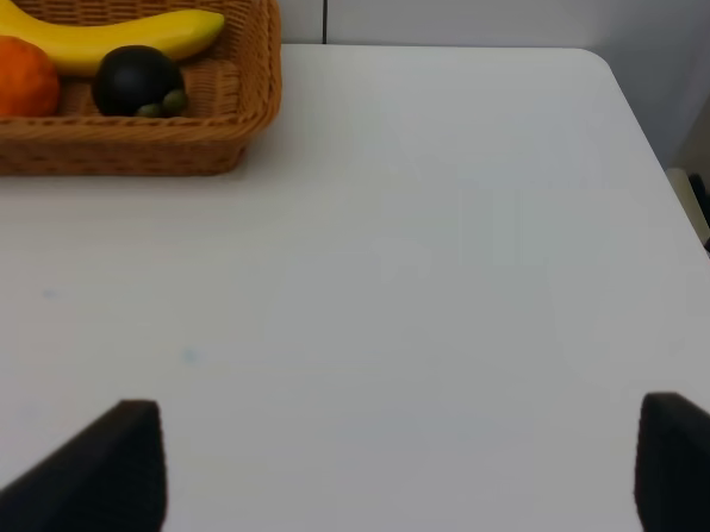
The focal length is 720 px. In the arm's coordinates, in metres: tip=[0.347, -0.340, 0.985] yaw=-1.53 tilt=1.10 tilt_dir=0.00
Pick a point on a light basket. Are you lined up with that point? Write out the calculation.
Light basket: at (143, 151)
Going straight down, the gripper lands: below the image
Offset right in the image ≈ -0.147 m
Offset up in the image ≈ 0.315 m
Image right, in the arm's axes = (cos(yaw), sin(yaw)) = (cos(-1.53), sin(-1.53)) = (0.041, -0.999)
Image up, in the arm's axes = (-sin(yaw), cos(yaw)) = (0.999, 0.041)
Move = offset right × image right + offset up × image up = -0.147 × (0.041, -0.999) + 0.315 × (0.999, 0.041) = (0.309, 0.160) m
Target = tip + move = (0.347, -0.340) + (0.309, 0.160) = (0.656, -0.180) m
Length of the move = √(0.309² + 0.160²) = 0.348 m
Lined up (within 0.02 m)? 0.348 ≥ 0.02, so no
